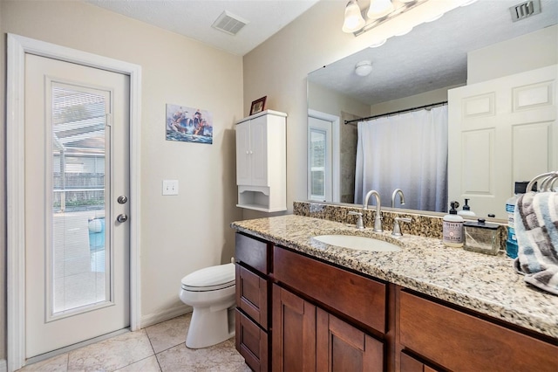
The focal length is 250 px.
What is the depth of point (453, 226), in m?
1.02
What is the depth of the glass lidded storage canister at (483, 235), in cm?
93.5
